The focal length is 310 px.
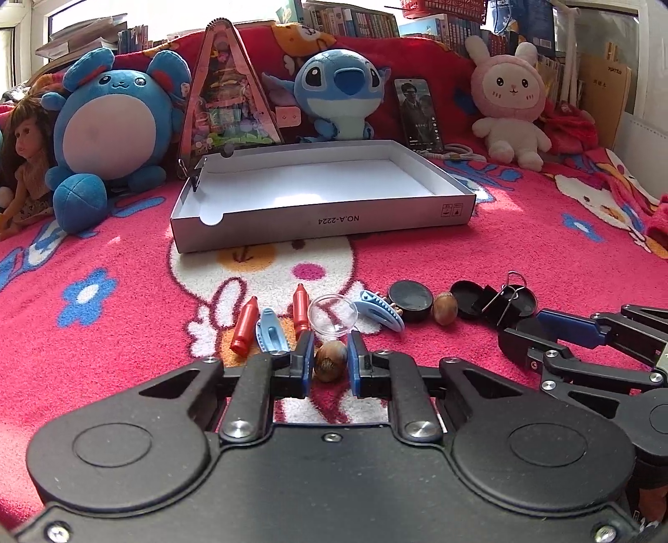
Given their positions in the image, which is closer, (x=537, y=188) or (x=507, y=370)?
(x=507, y=370)

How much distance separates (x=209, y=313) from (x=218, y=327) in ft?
0.053

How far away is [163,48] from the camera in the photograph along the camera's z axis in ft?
1.235

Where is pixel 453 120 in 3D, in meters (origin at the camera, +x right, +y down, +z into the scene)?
(0.253, -0.298, 0.565)

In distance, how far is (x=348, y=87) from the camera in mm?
409

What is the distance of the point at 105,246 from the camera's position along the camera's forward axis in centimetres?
26.3

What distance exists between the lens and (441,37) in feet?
1.647

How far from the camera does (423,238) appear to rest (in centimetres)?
29.0

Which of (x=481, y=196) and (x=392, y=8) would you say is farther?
(x=392, y=8)

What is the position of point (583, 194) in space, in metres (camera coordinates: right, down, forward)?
(0.451, -0.124, 0.412)

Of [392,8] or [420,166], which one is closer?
[420,166]

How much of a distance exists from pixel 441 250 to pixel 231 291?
0.184 metres

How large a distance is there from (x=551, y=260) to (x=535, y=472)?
29.0 centimetres

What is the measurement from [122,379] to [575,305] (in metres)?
0.346

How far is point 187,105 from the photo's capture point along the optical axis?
14.79 inches

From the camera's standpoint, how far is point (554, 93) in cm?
54.1

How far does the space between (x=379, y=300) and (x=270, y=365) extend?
11.5 centimetres

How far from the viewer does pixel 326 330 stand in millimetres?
192

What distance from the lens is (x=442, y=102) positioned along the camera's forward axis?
1.814 feet

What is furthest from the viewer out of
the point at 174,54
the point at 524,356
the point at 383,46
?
the point at 383,46

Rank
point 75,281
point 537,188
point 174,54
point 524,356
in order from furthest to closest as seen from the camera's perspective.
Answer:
1. point 537,188
2. point 174,54
3. point 75,281
4. point 524,356

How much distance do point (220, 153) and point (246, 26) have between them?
0.275 metres

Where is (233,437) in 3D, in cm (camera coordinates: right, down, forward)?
(-2.1, 3.7, 5.6)
